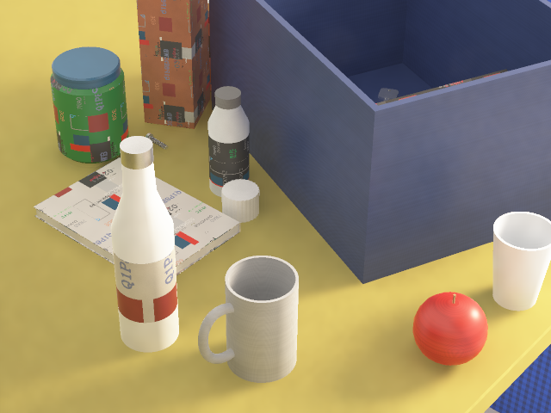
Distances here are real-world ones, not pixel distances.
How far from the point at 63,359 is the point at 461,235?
45.4cm

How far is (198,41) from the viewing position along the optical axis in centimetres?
147.3

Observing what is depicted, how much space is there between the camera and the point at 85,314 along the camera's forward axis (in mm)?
1225

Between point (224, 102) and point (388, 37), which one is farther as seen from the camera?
point (388, 37)

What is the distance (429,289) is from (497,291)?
0.074m

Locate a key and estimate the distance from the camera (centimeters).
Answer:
[387, 94], 157.9 centimeters

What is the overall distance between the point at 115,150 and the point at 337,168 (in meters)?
0.330

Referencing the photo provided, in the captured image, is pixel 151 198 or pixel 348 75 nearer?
pixel 151 198

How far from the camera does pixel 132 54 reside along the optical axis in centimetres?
167.3

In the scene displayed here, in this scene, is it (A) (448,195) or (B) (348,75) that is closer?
(A) (448,195)

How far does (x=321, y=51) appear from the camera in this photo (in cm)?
157.6

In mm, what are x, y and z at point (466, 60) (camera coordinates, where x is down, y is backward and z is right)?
(-188, -1505, 245)

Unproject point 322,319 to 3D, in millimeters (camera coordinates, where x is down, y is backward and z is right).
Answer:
(118, -1222, 49)

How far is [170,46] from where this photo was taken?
1.450 m

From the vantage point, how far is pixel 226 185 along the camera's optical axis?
1362 mm

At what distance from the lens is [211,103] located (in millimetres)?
1567

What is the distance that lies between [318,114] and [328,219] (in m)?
0.126

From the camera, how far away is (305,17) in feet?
5.030
